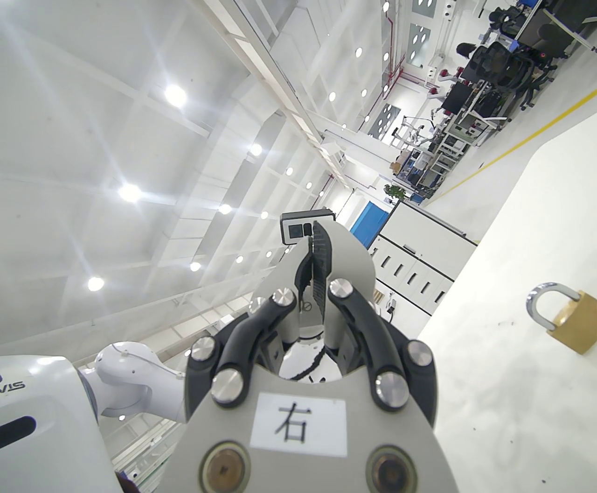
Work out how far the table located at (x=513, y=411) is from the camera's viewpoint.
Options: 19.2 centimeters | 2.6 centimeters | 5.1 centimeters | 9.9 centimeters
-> 19.2 centimeters
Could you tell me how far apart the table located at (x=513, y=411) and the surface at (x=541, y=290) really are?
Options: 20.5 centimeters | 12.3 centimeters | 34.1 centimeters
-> 12.3 centimeters
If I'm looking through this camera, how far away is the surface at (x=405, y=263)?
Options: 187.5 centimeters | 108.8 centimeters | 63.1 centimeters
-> 187.5 centimeters
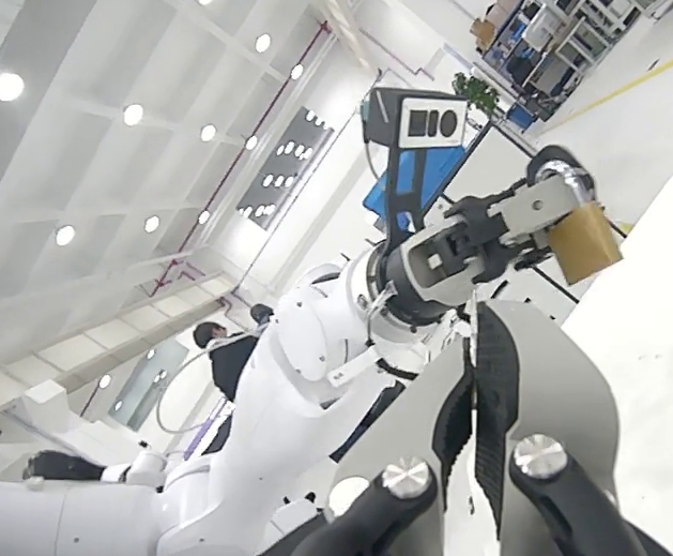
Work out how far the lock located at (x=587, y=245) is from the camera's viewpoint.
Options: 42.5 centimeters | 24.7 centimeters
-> 24.7 centimeters
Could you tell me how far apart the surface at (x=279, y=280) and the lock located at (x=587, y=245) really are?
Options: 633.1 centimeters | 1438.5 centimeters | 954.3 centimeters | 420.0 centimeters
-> 633.1 centimeters
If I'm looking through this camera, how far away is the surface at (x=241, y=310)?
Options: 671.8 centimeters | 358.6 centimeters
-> 671.8 centimeters
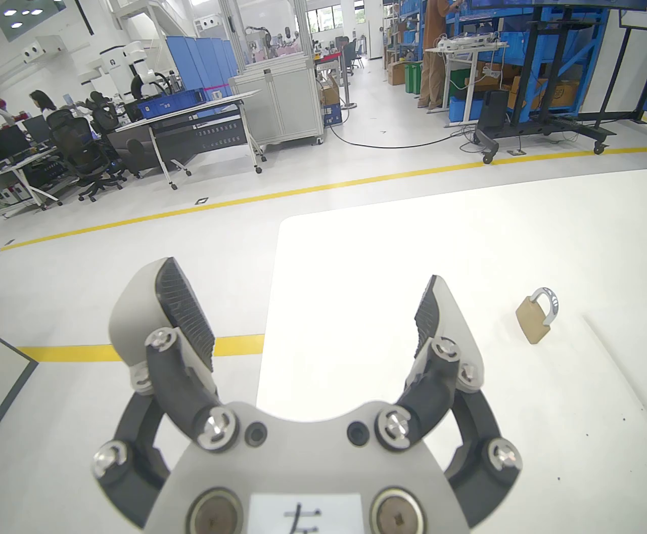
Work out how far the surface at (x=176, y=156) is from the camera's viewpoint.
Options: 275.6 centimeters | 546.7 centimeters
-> 275.6 centimeters
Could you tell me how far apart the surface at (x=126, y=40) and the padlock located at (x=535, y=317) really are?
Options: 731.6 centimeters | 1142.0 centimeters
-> 731.6 centimeters
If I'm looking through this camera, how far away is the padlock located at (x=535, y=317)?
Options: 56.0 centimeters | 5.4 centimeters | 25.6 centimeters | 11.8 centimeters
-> 25.6 centimeters
